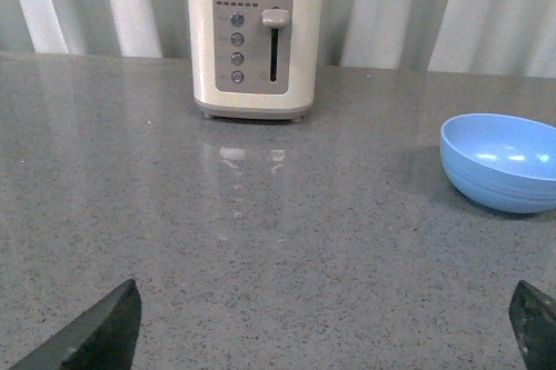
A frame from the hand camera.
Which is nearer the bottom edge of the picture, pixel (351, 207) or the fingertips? the fingertips
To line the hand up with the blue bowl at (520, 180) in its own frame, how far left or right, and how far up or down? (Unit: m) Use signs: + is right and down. (0.179, 0.087)
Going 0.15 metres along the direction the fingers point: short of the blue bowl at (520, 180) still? yes
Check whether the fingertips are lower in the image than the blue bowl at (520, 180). yes
